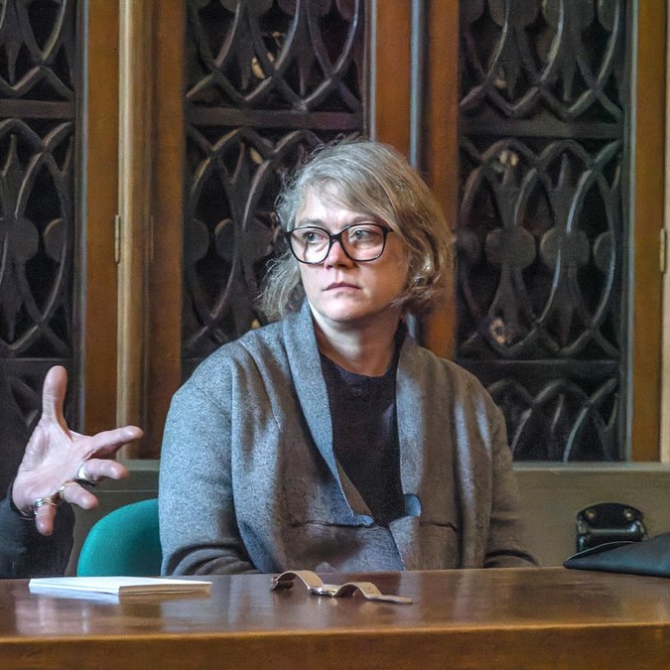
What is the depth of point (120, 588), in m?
4.336
